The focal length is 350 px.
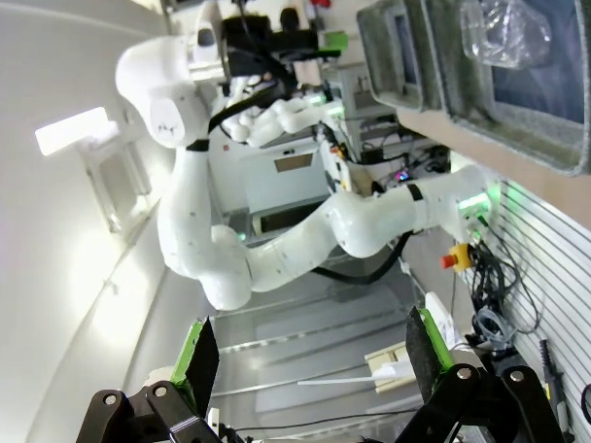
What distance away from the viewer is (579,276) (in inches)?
19.31

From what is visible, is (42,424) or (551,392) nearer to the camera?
(551,392)

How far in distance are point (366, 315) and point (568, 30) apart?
3.922 meters

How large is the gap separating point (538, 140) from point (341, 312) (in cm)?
385.5

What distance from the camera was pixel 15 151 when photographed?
1561mm

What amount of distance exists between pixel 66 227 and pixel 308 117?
1711 millimetres

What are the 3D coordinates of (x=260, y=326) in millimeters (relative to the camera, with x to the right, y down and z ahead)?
(-409, 1241, 4050)

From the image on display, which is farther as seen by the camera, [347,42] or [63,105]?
[63,105]

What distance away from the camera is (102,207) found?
7.711 feet

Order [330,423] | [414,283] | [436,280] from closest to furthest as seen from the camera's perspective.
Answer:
[330,423], [436,280], [414,283]

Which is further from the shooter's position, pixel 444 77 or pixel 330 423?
pixel 330 423

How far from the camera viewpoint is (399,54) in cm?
73.9

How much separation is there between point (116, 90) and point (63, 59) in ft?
2.638

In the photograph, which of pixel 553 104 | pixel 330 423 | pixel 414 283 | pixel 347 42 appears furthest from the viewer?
pixel 414 283

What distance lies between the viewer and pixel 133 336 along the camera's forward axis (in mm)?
2295

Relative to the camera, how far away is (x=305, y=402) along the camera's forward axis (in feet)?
10.264

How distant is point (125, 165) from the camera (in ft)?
9.379

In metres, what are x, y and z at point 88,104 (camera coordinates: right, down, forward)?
(-1.675, -0.959, 2.438)

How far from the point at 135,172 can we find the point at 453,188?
9.351ft

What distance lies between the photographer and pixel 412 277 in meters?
4.147

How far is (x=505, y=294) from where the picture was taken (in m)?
0.768

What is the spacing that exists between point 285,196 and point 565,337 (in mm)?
5099

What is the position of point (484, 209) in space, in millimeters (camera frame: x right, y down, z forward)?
(457, -32, 776)
